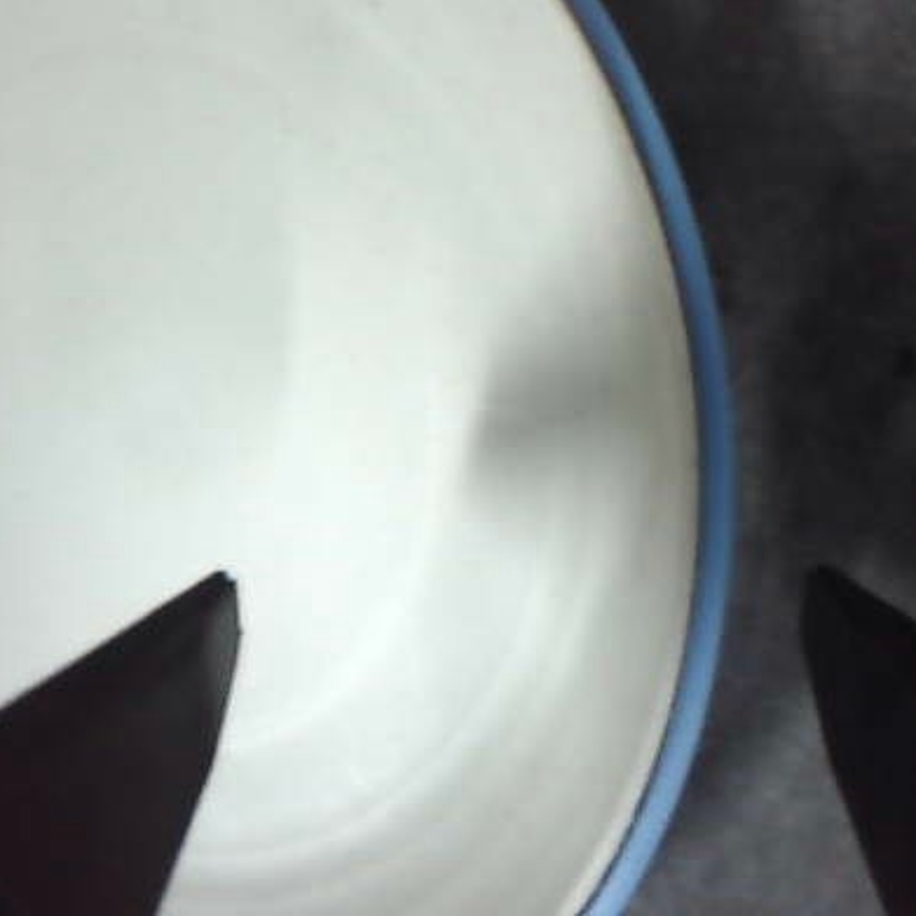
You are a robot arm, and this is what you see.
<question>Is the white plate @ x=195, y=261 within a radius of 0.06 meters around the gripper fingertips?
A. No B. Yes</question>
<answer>A</answer>
